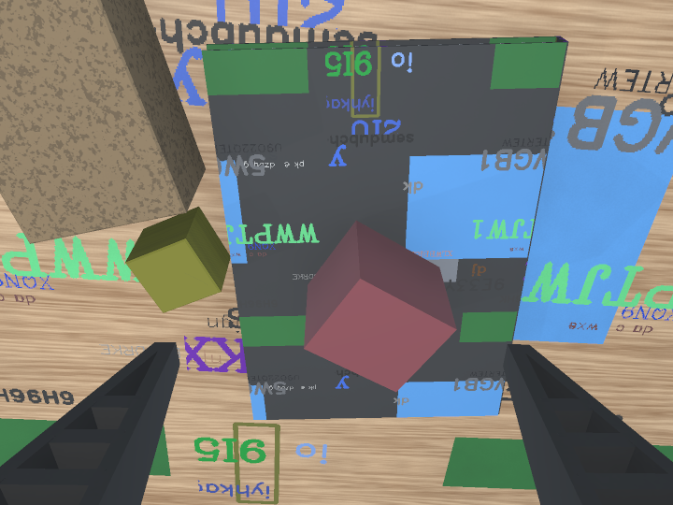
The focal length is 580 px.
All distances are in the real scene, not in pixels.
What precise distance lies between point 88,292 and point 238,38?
6.00 inches

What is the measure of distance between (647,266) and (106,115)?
258 millimetres

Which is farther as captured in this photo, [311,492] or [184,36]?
[311,492]

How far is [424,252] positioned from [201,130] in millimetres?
115

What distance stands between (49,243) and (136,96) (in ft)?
0.39

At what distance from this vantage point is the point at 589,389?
0.34 metres

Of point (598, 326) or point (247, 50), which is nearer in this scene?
point (247, 50)

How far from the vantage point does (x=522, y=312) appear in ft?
1.00

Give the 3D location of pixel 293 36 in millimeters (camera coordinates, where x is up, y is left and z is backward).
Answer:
(85, 17, -231)

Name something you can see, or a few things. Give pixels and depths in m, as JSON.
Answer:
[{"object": "book", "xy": [394, 171], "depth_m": 0.251}, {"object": "cube", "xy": [179, 260], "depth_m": 0.251}, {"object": "block", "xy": [377, 309], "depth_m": 0.233}, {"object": "box", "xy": [90, 119], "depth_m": 0.205}]

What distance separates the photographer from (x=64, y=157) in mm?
213

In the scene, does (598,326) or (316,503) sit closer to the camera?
(598,326)

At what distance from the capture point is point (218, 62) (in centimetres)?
22.5

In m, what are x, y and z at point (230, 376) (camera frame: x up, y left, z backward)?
(-0.070, 0.060, -0.330)

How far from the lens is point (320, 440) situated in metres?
0.36

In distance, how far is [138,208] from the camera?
0.22m

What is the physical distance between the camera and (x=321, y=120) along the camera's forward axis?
0.24m

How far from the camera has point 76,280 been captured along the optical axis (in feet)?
0.96
